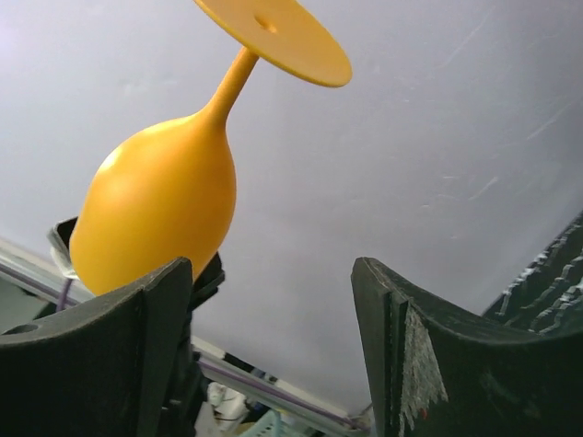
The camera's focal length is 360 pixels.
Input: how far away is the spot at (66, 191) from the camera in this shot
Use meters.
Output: about 0.624 m
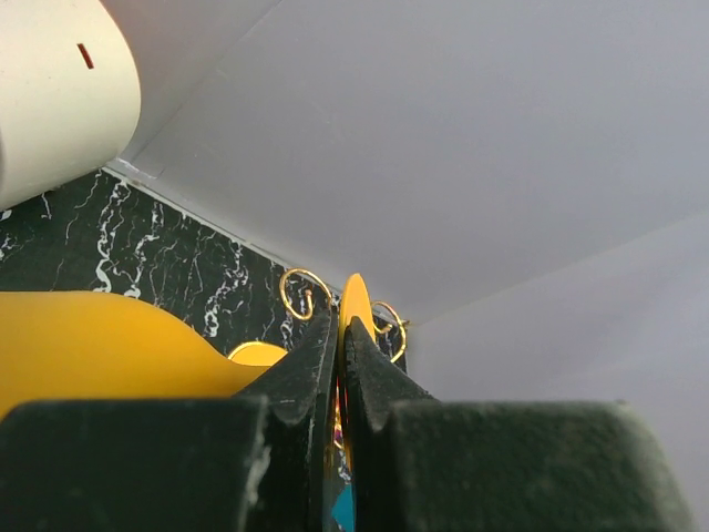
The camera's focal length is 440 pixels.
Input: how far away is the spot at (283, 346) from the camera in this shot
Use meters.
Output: about 0.776 m
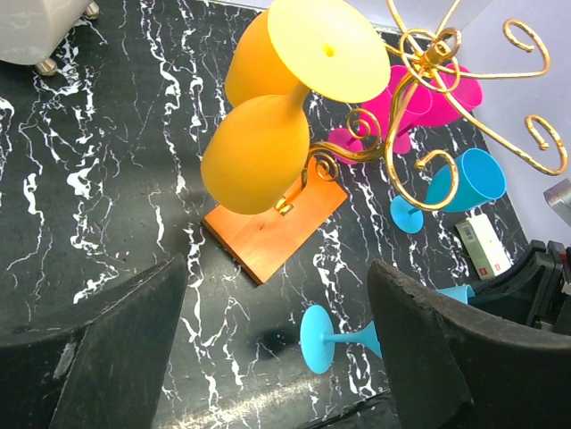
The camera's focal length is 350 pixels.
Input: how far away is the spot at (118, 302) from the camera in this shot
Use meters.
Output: about 0.090 m
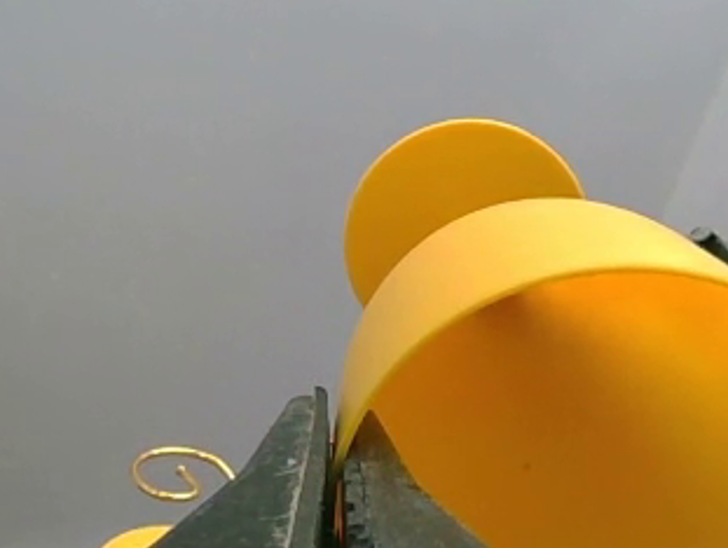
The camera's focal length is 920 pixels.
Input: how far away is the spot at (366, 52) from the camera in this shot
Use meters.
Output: about 0.857 m
